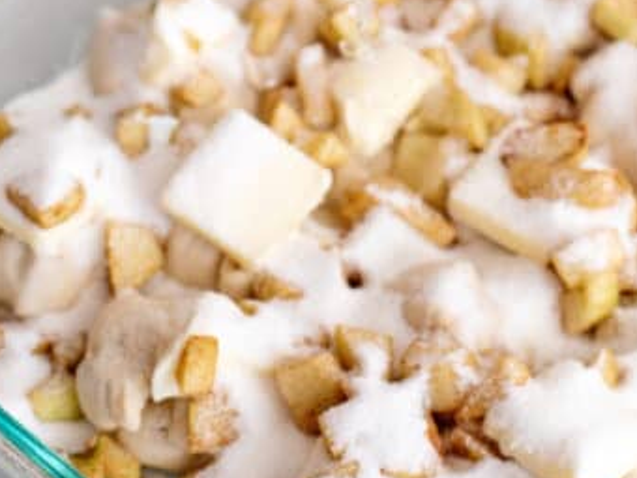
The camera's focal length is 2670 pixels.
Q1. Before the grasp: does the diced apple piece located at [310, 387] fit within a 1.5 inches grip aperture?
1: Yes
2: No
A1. 1

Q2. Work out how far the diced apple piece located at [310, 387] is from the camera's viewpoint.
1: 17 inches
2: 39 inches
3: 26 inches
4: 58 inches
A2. 3

